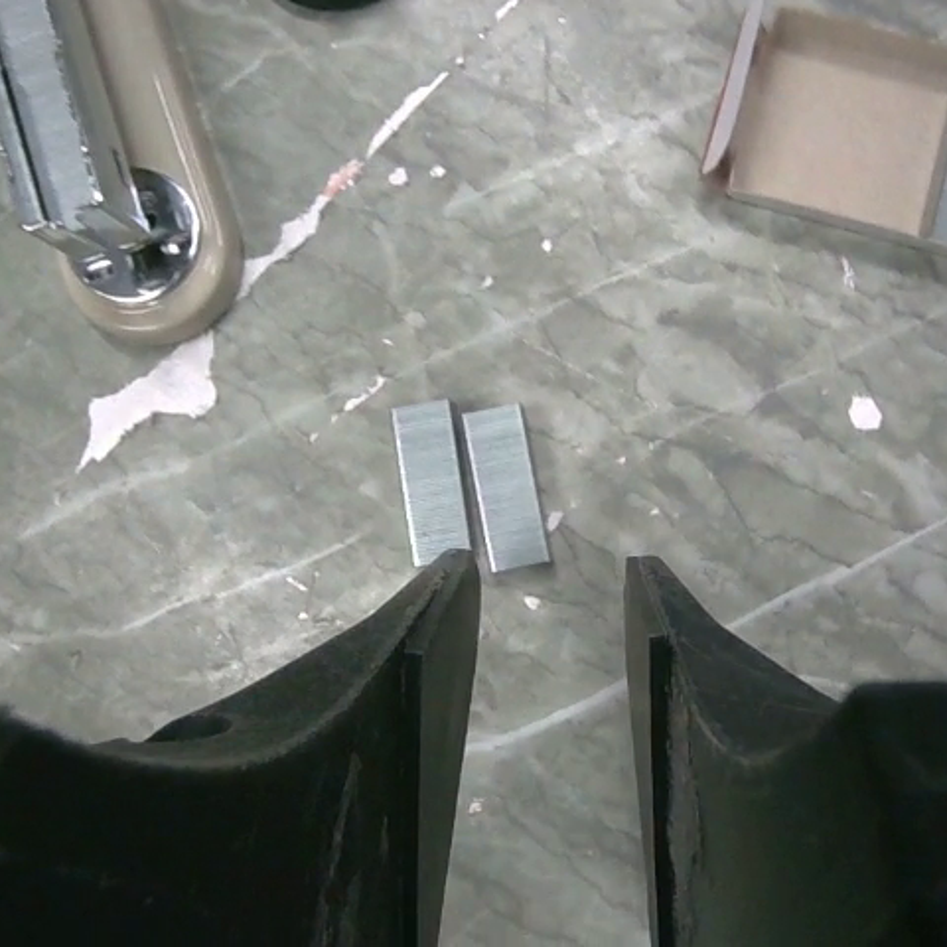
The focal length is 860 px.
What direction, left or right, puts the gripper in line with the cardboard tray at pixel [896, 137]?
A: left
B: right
B
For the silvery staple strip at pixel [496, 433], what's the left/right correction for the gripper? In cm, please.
left by 1.3 cm
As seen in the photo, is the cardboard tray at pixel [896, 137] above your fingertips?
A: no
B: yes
B
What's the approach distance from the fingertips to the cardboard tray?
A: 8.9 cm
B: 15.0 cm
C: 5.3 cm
A
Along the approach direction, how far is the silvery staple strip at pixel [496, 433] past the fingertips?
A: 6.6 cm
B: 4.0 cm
B
